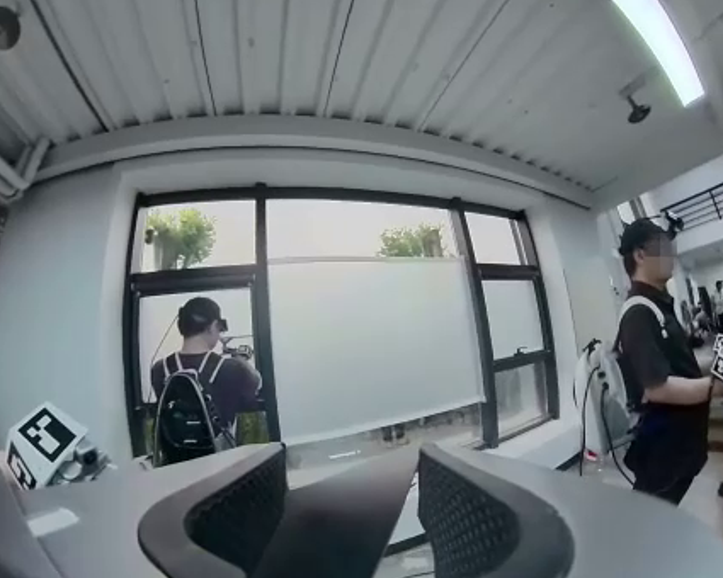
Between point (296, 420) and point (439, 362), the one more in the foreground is point (296, 420).
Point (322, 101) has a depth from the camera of 151 cm.
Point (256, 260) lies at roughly 165 cm from the camera.
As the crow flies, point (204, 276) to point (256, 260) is 35 cm.
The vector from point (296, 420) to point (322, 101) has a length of 211 cm.
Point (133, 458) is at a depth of 106 cm.
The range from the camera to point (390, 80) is 142 cm.
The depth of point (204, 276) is 153 cm.
